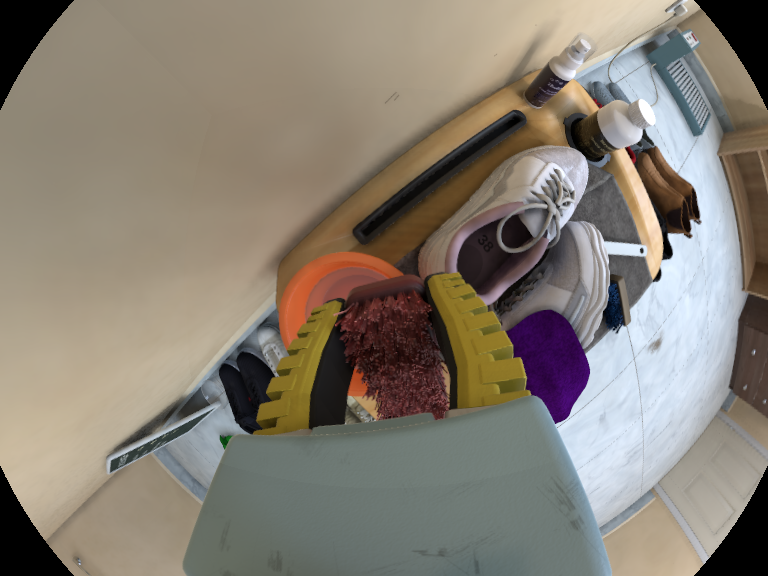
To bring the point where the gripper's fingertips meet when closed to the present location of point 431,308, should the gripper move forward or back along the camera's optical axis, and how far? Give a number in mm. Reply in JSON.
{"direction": "back", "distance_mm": 31}

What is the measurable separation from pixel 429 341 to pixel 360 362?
0.03 meters

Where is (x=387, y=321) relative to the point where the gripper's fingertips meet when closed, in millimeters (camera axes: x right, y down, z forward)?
(-2, 1, -26)

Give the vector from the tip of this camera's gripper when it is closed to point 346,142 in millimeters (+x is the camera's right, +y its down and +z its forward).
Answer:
(-33, -131, 41)

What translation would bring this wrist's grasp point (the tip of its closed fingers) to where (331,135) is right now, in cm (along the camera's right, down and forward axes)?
(-4.1, -12.2, 1.6)

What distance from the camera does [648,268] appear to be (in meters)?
0.27

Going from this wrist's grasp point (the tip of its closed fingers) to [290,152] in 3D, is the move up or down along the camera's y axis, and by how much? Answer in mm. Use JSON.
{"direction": "up", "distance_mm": 101}

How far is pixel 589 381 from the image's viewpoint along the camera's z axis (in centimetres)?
59.1

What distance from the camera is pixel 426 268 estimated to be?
267 millimetres

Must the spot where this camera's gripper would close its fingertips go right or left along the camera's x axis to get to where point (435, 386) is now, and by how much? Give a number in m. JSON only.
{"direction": "right", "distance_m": 0.023}

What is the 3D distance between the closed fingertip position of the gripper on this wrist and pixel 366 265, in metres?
0.12

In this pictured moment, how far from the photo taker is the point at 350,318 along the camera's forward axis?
4.61 inches

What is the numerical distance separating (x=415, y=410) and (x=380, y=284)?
0.244ft

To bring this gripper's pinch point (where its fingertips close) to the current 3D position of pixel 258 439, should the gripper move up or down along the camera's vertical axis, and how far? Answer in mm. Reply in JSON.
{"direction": "down", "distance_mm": 24}

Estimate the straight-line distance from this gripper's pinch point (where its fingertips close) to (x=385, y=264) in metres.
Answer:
0.11

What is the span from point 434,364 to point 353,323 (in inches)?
1.80

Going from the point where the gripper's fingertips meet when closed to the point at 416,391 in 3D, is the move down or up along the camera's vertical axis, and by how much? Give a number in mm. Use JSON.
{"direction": "down", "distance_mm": 42}

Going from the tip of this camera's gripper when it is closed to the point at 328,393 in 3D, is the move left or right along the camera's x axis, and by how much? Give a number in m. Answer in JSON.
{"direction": "left", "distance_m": 0.024}

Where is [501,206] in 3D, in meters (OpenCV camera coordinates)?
(0.097, -0.067, 0.187)

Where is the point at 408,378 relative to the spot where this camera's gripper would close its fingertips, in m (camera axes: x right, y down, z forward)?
(0.009, 0.033, -0.014)
